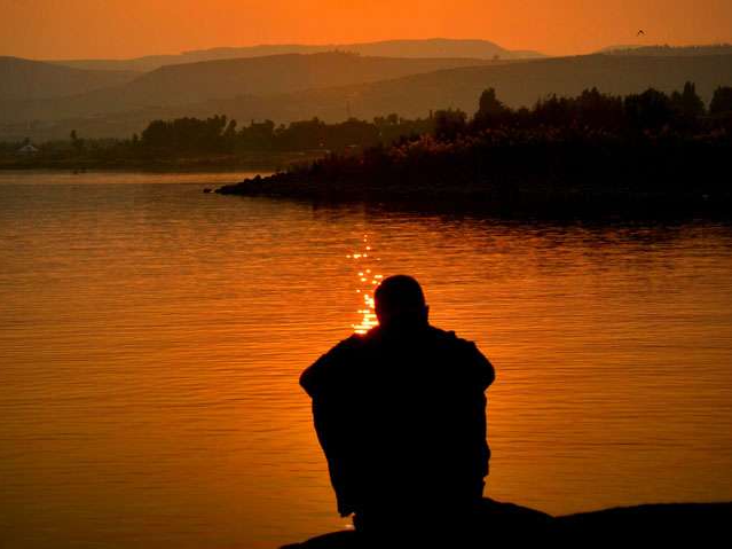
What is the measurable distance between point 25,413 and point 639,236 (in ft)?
95.4

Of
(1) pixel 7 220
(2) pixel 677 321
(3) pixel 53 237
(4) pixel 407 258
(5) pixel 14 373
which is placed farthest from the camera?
(1) pixel 7 220

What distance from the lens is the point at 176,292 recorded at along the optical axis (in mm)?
30151

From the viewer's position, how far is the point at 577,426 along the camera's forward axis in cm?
1576

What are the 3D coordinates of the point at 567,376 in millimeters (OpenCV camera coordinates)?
(2208, 1117, 18718)

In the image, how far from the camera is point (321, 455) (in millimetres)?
14771

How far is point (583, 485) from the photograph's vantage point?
1347 centimetres

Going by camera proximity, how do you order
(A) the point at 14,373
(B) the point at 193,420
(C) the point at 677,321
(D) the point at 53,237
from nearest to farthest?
(B) the point at 193,420 < (A) the point at 14,373 < (C) the point at 677,321 < (D) the point at 53,237

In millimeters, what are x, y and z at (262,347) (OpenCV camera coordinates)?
(-1308, 930, 21648)

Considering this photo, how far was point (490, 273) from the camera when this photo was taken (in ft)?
107

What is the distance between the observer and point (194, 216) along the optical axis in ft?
207

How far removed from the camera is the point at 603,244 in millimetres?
40756

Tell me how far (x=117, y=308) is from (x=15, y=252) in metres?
16.7

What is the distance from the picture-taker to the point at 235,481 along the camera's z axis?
1382cm

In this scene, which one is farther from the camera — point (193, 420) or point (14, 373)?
point (14, 373)

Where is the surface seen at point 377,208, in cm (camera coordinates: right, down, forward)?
(45, -264, 6782)

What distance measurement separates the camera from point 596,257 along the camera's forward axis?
36657mm

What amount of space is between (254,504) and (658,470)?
335 centimetres

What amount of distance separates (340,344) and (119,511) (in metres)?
5.02

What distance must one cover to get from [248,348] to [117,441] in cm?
618

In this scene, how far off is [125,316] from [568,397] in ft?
33.8

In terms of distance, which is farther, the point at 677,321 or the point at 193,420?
the point at 677,321

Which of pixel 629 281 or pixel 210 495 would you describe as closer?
pixel 210 495
